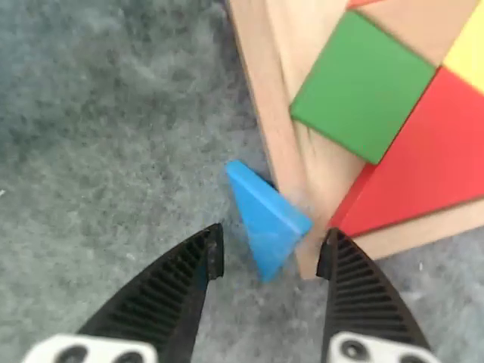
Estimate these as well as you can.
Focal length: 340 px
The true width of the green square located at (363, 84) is 38 mm.
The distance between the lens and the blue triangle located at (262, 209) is 123 mm.
